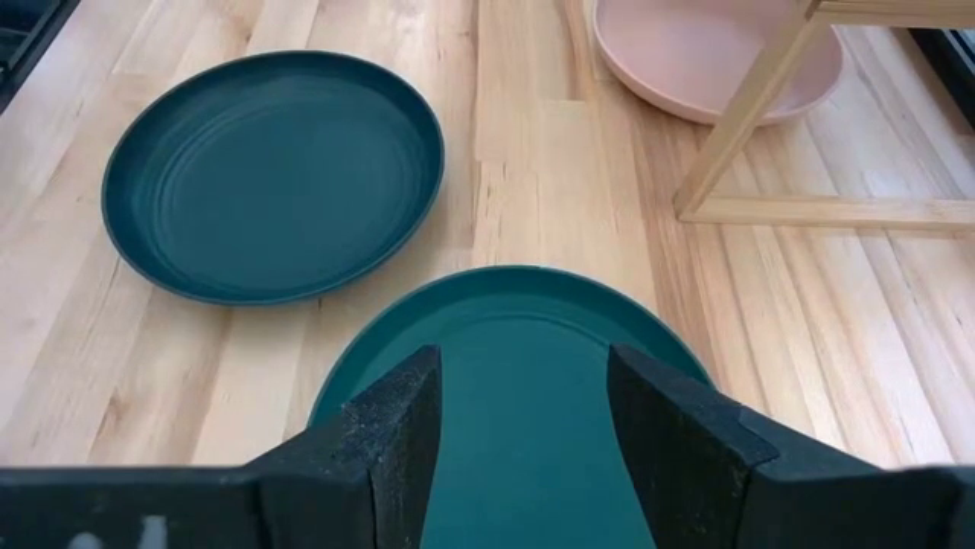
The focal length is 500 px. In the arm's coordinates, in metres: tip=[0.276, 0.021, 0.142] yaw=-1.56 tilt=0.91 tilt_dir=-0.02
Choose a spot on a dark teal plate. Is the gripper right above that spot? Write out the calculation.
Dark teal plate: at (276, 173)
Going straight down, the gripper lands at: (493, 481)
Error right in the image ≈ -0.139 m
Error up in the image ≈ 0.184 m
Image right, in the arm's axes = (cos(yaw), sin(yaw)) = (cos(-1.56), sin(-1.56)) = (0.011, -1.000)
Image up, in the arm's axes = (-sin(yaw), cos(yaw)) = (1.000, 0.011)
Move = error right × image right + error up × image up = -0.139 × (0.011, -1.000) + 0.184 × (1.000, 0.011) = (0.182, 0.141) m
Goal = tip + move = (0.276, 0.021) + (0.182, 0.141) = (0.458, 0.162) m
Length of the move = √(0.182² + 0.141²) = 0.230 m
Lined up (within 0.02 m)? 0.230 ≥ 0.02, so no
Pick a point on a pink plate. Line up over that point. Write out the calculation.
Pink plate: at (681, 46)
Going straight down, the gripper lands at: (493, 481)
Error right in the image ≈ 0.162 m
Error up in the image ≈ 0.344 m
Image right, in the arm's axes = (cos(yaw), sin(yaw)) = (cos(-1.56), sin(-1.56)) = (0.011, -1.000)
Image up, in the arm's axes = (-sin(yaw), cos(yaw)) = (1.000, 0.011)
Move = error right × image right + error up × image up = 0.162 × (0.011, -1.000) + 0.344 × (1.000, 0.011) = (0.346, -0.158) m
Goal = tip + move = (0.276, 0.021) + (0.346, -0.158) = (0.622, -0.137) m
Length of the move = √(0.346² + (-0.158)²) = 0.380 m
Lined up to begin with (within 0.02 m)? 0.380 ≥ 0.02, so no
